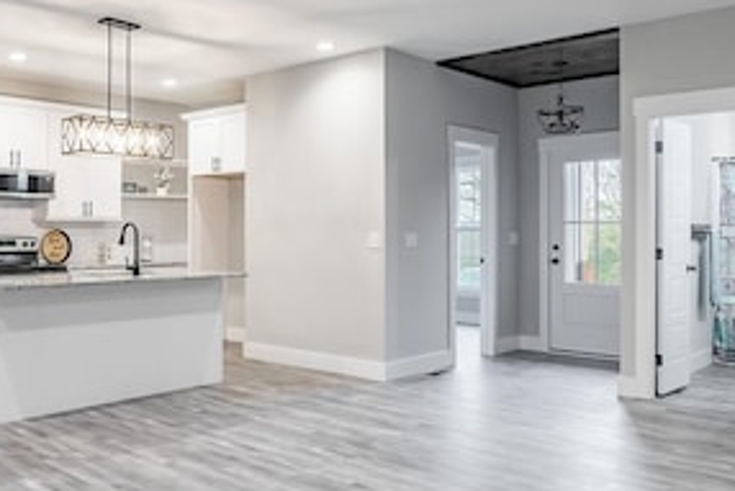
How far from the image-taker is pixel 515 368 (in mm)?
7660

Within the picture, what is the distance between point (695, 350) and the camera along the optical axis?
766 centimetres

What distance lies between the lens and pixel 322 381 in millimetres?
6564

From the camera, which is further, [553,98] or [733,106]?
[553,98]

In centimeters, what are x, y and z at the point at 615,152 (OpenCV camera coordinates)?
(240, -92, 845)

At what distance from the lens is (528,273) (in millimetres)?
8970

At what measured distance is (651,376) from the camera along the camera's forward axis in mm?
6402

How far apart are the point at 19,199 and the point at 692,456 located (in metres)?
6.01

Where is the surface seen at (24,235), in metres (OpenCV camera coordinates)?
(-3.48, -0.11, 7.36)

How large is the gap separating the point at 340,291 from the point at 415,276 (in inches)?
27.0

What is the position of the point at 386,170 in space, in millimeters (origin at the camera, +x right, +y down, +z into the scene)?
(120, -631, 6751)

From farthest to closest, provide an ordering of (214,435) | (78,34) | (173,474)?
(78,34) → (214,435) → (173,474)

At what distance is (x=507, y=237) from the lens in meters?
8.83

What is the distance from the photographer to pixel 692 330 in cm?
758

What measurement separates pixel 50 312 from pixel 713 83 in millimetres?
4921

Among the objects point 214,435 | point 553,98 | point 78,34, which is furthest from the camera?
point 553,98

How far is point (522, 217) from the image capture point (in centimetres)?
896

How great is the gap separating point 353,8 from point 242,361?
357cm

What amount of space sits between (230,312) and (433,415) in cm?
405

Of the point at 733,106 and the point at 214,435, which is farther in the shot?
the point at 733,106

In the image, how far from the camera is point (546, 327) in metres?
8.83

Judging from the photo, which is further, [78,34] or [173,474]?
[78,34]

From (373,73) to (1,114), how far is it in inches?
140
